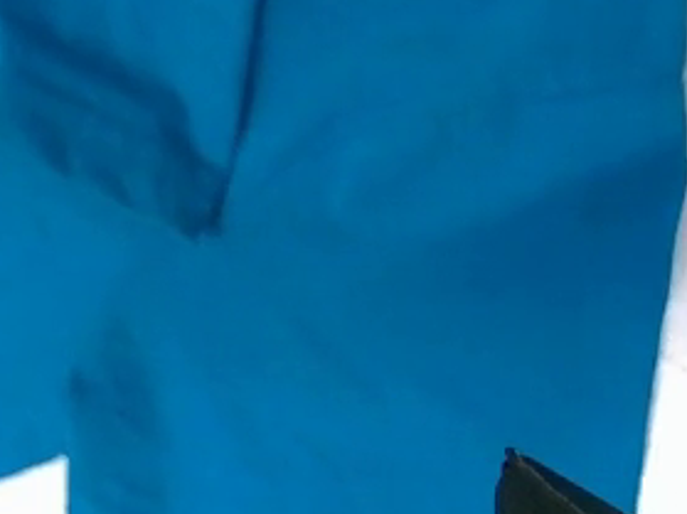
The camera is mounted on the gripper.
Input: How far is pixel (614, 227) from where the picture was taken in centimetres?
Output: 21.4 centimeters
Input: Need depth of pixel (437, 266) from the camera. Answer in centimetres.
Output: 23.1 centimeters
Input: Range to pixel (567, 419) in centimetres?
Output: 22.7 centimeters
